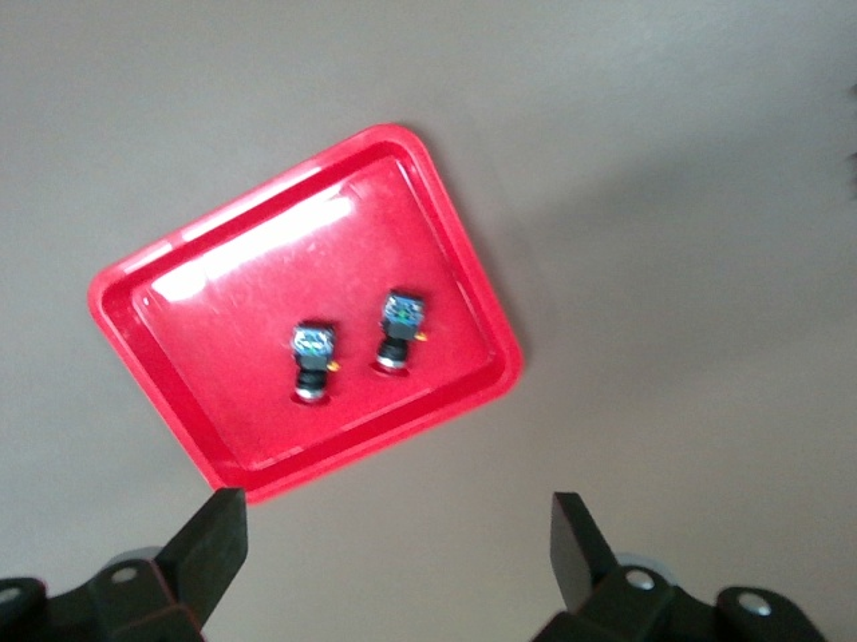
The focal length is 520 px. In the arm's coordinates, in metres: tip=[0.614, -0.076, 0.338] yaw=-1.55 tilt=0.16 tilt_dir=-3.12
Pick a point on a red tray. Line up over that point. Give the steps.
Red tray: pixel (228, 288)
Going straight down, the gripper lands at: (420, 312)
Error right in the image: about -0.180 m
Error up in the image: about 0.022 m
Image right, in the arm's axes = (cos(yaw), sin(yaw)) = (cos(-1.55), sin(-1.55)) = (0.021, -1.000)
Image up, in the arm's axes = (-sin(yaw), cos(yaw)) = (1.000, 0.021)
Move = error right * image right + error up * image up = -0.180 * (0.021, -1.000) + 0.022 * (1.000, 0.021) = (0.018, 0.180) m
Target = tip + move = (0.614, -0.076) + (0.018, 0.180) = (0.632, 0.104) m
Length of the move = sqrt(0.018^2 + 0.180^2) = 0.181 m
Already lined up (within 0.02 m)? 0.181 >= 0.02, so no
